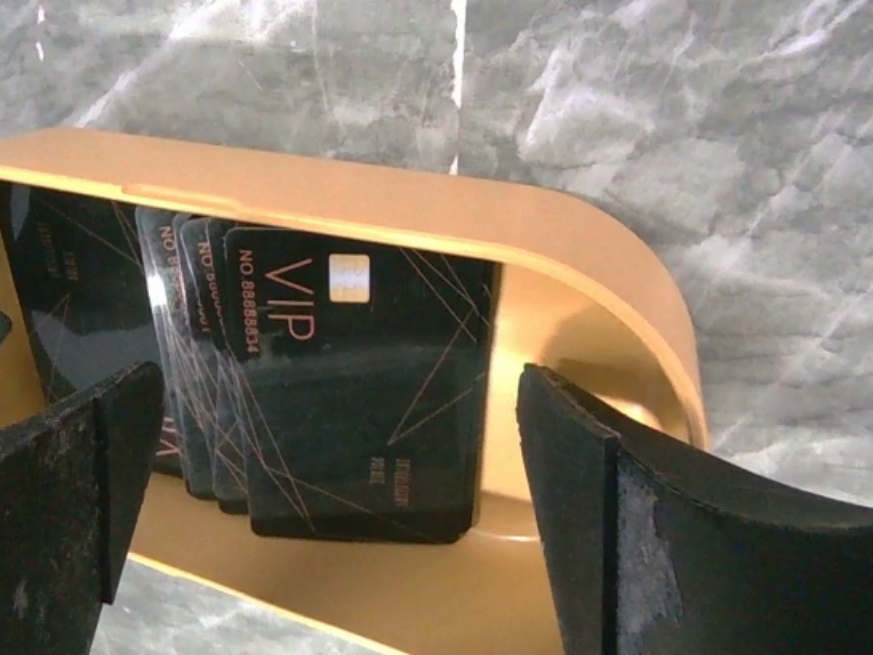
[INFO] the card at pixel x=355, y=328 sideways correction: 0.003 meters to the right.
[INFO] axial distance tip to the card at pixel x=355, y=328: 0.012 meters.
